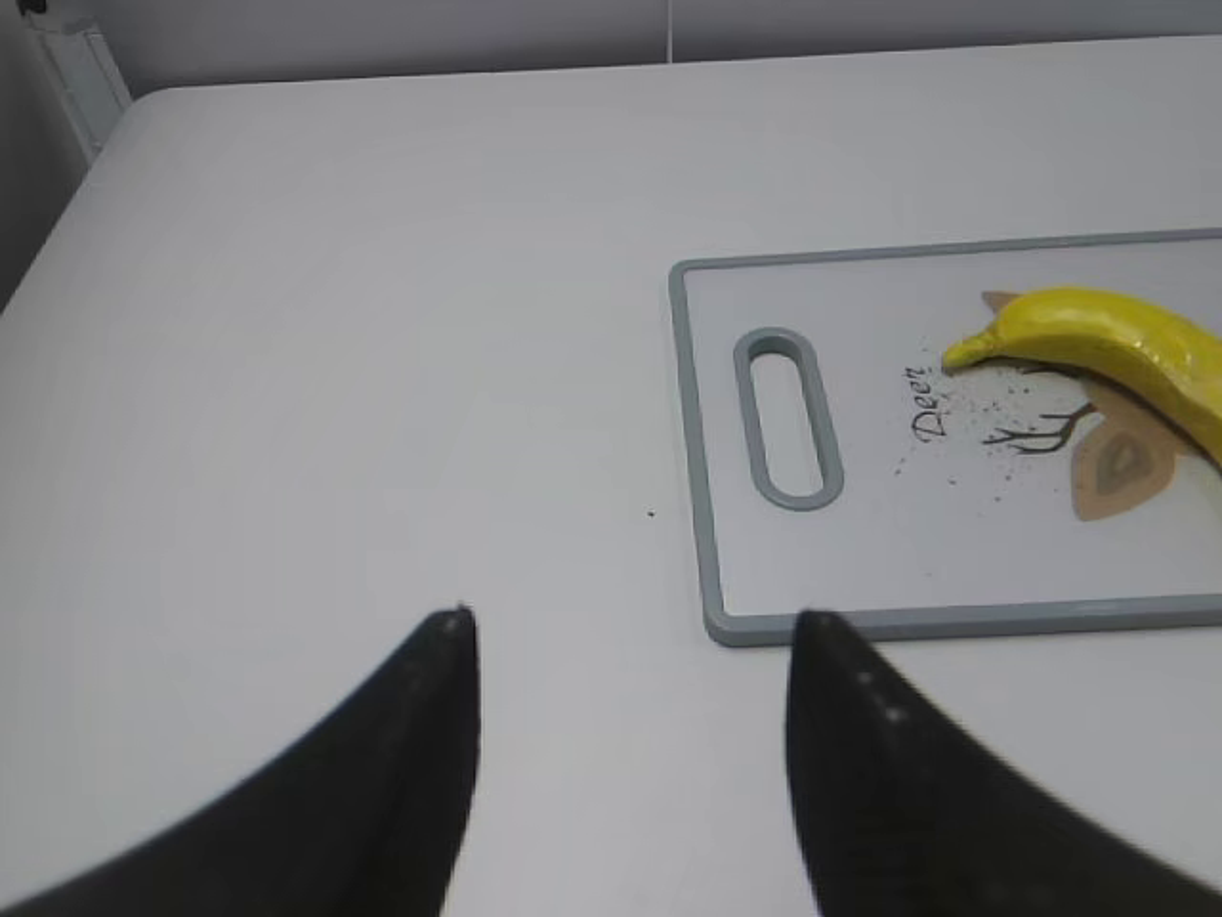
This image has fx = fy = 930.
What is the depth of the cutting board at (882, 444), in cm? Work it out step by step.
Actual size ≈ 21.5 cm
Endpoints: (689, 455), (1171, 429)
Size in the image = √((1171 - 689)² + (455 - 429)²) = 483 px
Depth = focal length · actual size / size in the image = 930 · 21.5 / 483 = 41.4 cm
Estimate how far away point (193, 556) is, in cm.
41.6
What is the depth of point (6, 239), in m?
0.610
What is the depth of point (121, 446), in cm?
46.2
